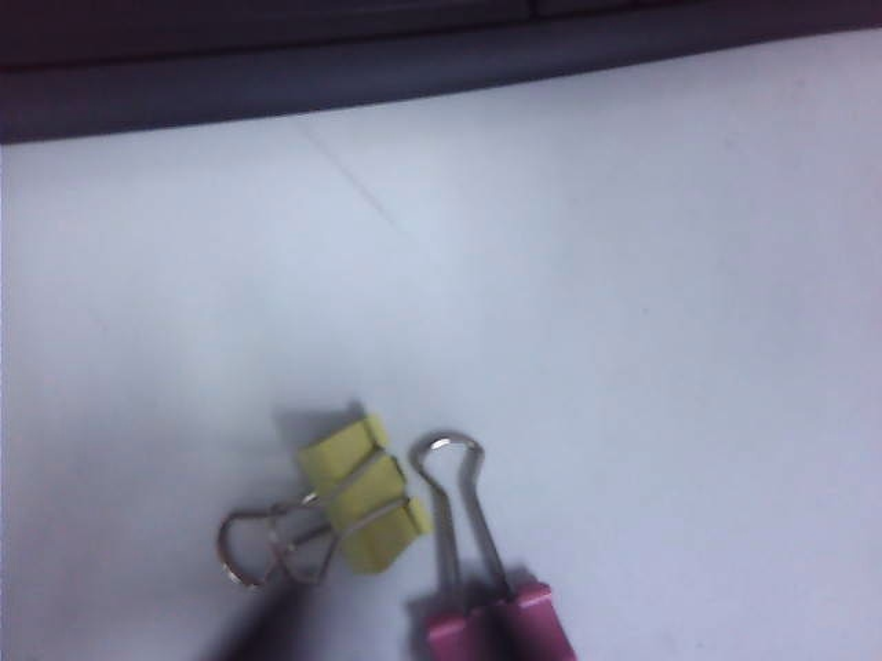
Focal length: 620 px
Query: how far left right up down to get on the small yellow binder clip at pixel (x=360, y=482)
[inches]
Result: 0.3 inches to the left, then 0.0 inches up.
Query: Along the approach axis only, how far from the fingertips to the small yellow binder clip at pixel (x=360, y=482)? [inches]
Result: 0.8 inches.
